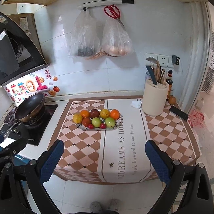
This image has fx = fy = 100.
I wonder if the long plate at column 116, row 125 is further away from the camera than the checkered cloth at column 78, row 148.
yes
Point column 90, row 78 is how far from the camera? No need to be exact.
72 cm
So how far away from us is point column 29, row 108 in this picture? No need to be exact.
68 cm
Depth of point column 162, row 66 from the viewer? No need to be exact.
61 cm
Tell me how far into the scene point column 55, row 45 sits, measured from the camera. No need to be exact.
54 cm
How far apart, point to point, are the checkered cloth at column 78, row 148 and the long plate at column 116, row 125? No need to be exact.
24 cm
